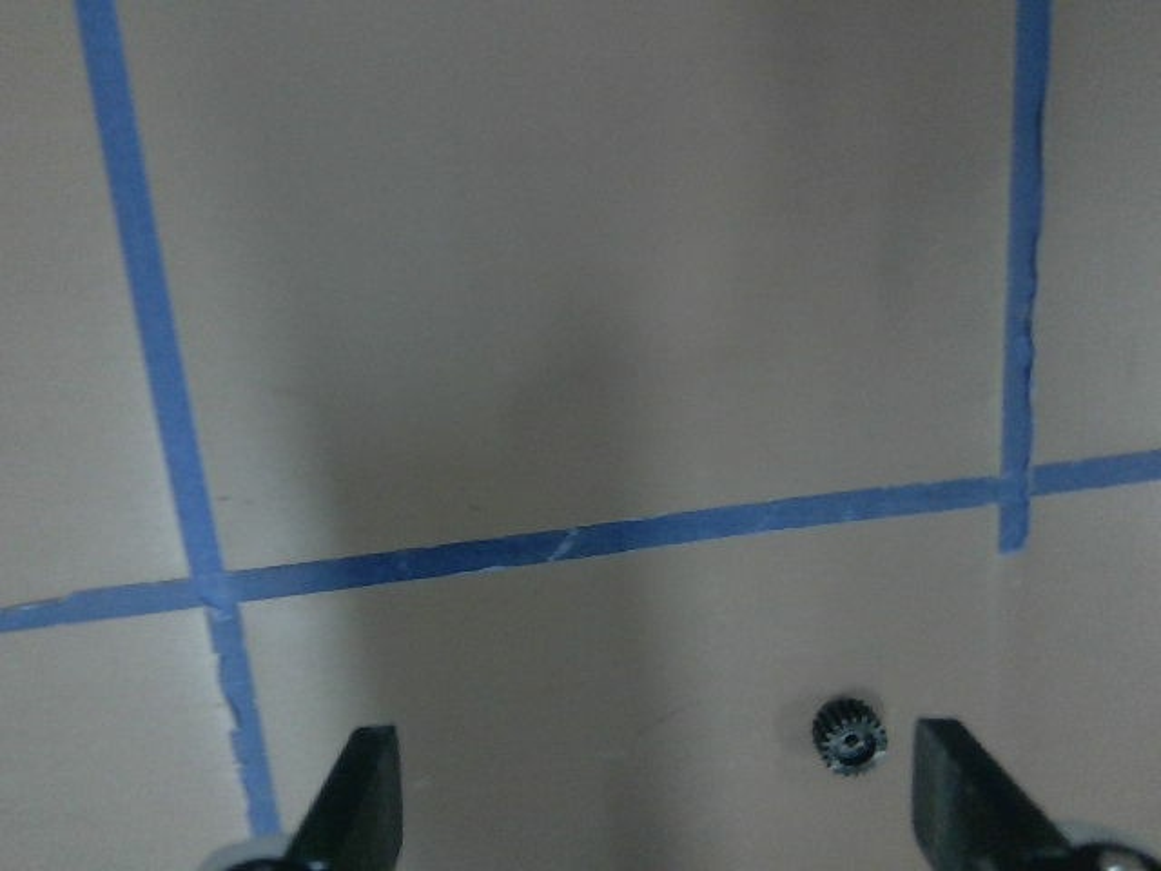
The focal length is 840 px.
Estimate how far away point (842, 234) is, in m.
0.239
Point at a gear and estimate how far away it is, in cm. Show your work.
Position in the image: (848, 730)
Opposite edges: (828, 702), (868, 768)
Size in the image = √((868 − 828)² + (768 − 702)²) = 77 px
Real size ≈ 2.6 cm
Distance = focal length × real size / size in the image = 840 × 2.6 / 77 = 28.4 cm
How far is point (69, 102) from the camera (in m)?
0.219
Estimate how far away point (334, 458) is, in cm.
24.4
